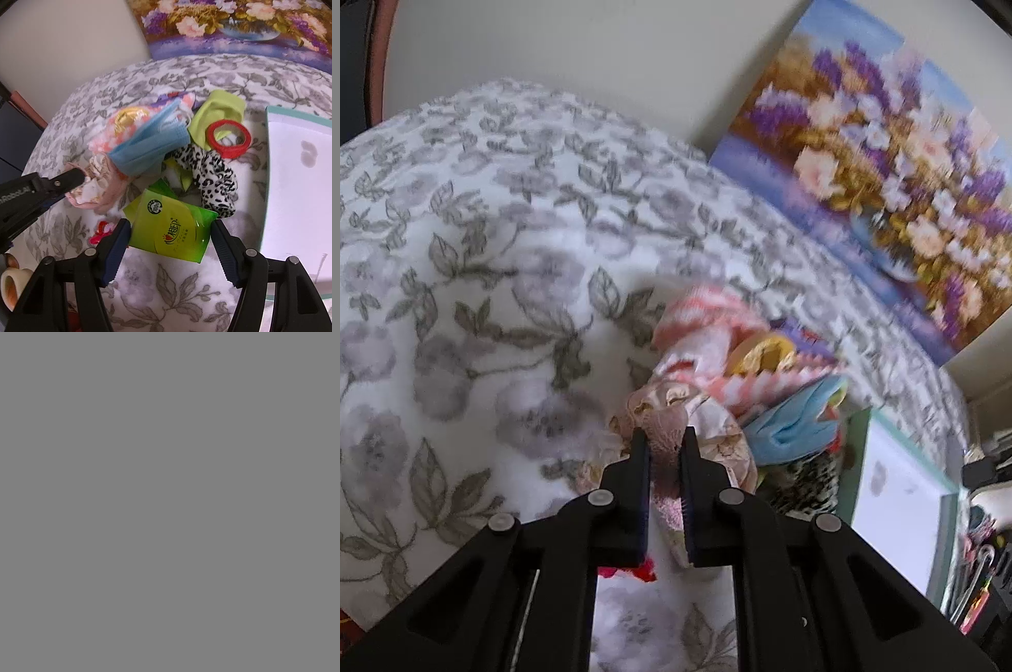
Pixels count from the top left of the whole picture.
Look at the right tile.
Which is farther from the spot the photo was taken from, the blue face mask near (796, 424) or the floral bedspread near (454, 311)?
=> The floral bedspread
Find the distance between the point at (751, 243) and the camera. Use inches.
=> 15.1 in
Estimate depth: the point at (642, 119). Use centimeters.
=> 48.1 cm
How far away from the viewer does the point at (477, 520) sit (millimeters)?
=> 138 mm
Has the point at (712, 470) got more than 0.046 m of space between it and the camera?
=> Yes
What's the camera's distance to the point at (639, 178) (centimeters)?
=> 36.6 cm
